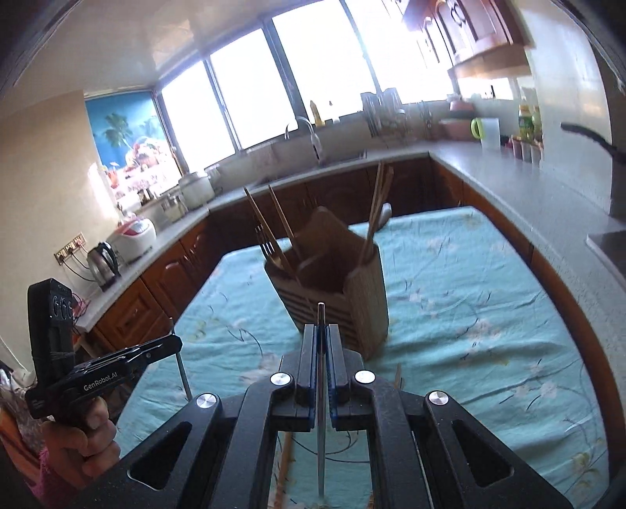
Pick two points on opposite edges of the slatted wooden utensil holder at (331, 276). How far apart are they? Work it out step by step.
Actual span ≈ 17.9 cm
Edges: (297, 249), (387, 335)
Span in the image = √((387 − 297)² + (335 − 249)²) = 124 px
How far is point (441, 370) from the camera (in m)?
0.252
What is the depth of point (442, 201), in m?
1.036
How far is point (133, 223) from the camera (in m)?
1.073
